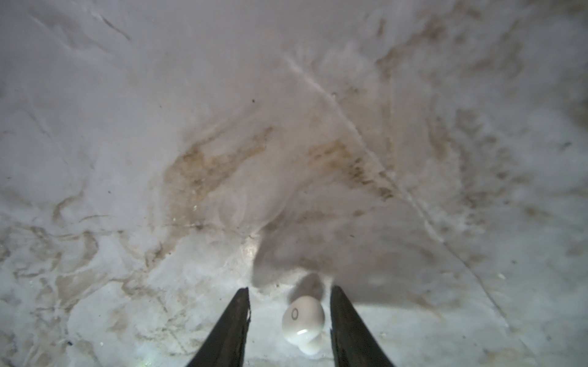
<question>the camera and the spot at x=348, y=308 less than 0.04 meters apart?</question>
<answer>no</answer>
<question>quick check: the spot at x=321, y=280 or the spot at x=73, y=260 closer to cam?</question>
<answer>the spot at x=321, y=280</answer>
<question>how far the spot at x=404, y=89 from the spot at x=73, y=260
In m, please.</question>
<answer>0.191 meters</answer>
<question>Looking at this photo, what's the depth of the spot at x=247, y=68 in m?</question>
<answer>0.075 meters</answer>
<question>Distance of the spot at x=404, y=89 from the lens in m?</question>
<answer>0.069 meters</answer>
<question>How far does the spot at x=512, y=46 lie from the point of view of this shot in m?</question>
<answer>0.061 meters</answer>
<question>Checking: how far is the spot at x=321, y=280 from the spot at x=512, y=46 in m?</question>
<answer>0.101 meters</answer>
<question>Give the depth of the spot at x=124, y=30 relative to the camera. In m, please.</question>
<answer>0.080 meters</answer>
